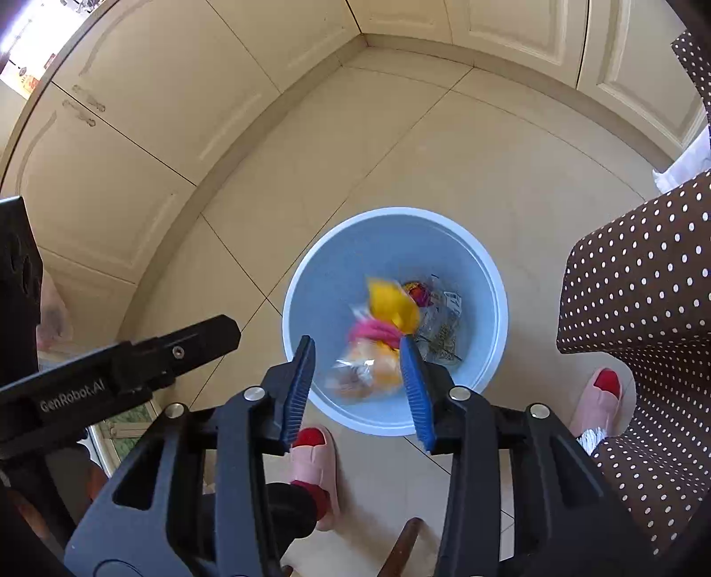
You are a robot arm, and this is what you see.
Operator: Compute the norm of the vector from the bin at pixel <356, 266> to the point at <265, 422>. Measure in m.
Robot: 0.318 metres.
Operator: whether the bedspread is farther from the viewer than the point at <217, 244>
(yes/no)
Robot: I can't tell, because I don't see any bedspread.
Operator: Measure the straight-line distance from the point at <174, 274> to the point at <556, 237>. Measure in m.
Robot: 1.116 metres.
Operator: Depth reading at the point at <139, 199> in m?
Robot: 0.625 metres.
